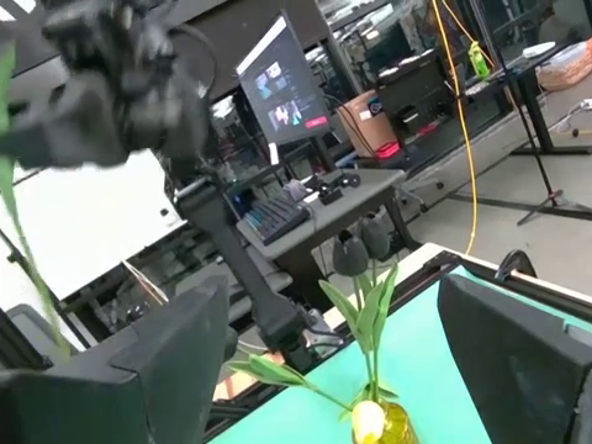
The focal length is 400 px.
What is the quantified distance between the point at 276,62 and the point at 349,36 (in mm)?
2682

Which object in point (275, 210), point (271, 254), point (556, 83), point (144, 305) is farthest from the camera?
point (556, 83)

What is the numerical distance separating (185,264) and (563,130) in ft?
11.15

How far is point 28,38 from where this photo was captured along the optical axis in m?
3.01

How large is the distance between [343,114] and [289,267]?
170.6 centimetres

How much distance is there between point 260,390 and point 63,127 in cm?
66.0

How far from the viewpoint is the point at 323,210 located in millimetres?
1185

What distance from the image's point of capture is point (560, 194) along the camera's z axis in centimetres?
244.4

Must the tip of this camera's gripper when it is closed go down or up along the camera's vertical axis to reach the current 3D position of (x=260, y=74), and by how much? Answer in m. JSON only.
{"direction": "up", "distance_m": 0.489}

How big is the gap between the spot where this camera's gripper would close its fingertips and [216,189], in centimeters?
54.9

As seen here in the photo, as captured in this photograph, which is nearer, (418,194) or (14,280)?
(14,280)

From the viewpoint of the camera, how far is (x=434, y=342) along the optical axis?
664 millimetres

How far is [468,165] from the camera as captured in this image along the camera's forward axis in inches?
145.30

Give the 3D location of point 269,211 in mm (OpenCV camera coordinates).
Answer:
(-90, -36, 1393)

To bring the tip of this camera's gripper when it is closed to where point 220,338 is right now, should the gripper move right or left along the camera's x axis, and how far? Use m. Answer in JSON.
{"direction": "left", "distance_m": 0.031}

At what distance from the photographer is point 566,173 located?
8.863 ft

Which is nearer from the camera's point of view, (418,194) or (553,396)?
(553,396)

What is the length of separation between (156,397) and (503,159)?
387.4 centimetres

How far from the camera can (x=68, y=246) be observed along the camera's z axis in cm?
300.5

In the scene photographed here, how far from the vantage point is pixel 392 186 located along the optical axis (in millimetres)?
1155

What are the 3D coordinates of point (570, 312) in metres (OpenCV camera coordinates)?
(0.403, 0.133, 0.575)

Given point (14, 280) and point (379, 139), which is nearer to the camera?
point (379, 139)

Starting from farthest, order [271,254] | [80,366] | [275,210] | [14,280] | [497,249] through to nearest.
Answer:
[14,280], [497,249], [275,210], [271,254], [80,366]

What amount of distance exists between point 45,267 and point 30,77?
1.44 m

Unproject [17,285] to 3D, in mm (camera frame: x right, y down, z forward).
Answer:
(-2015, 461, 2932)

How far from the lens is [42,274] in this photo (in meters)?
2.98

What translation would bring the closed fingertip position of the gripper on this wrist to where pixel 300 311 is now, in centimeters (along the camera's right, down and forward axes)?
(-0.5, 14.1, 60.9)
